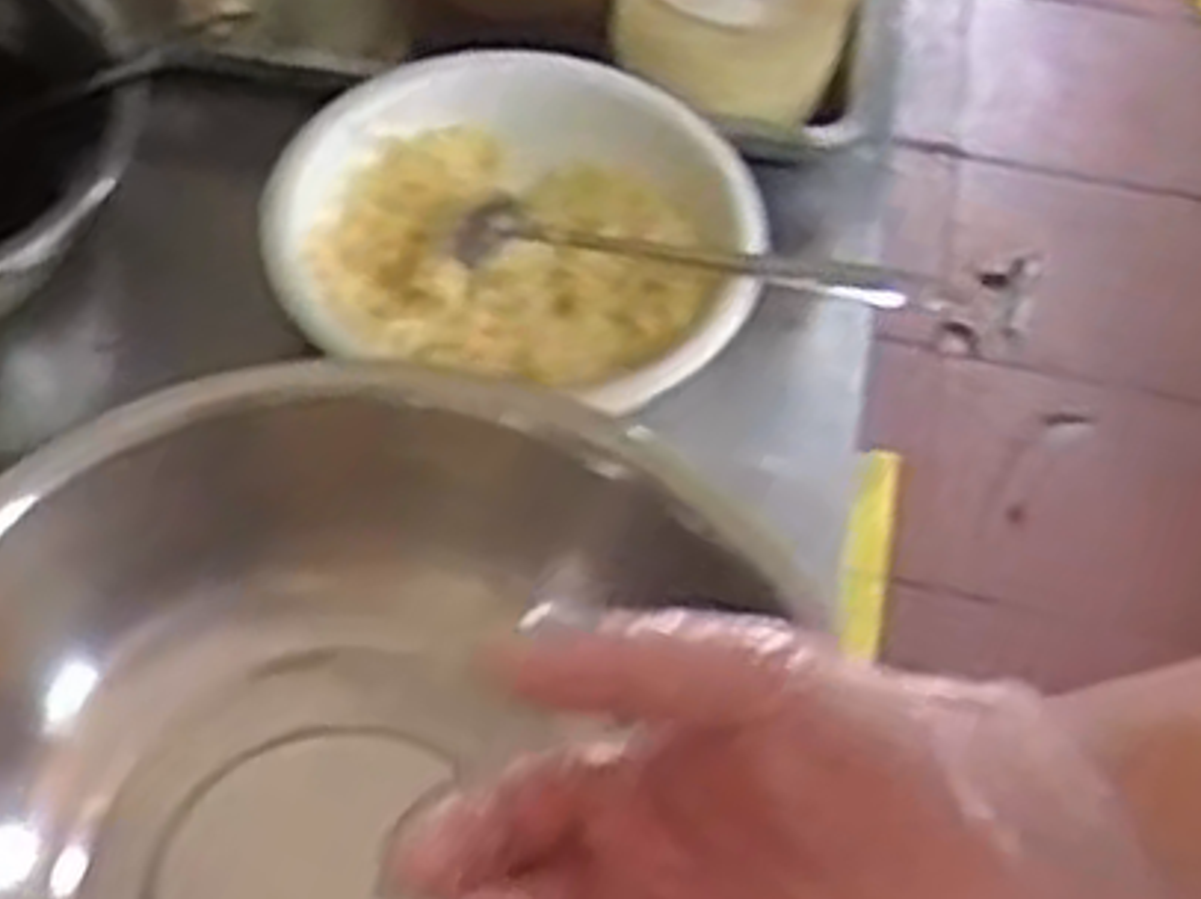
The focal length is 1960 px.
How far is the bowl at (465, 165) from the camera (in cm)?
99.9
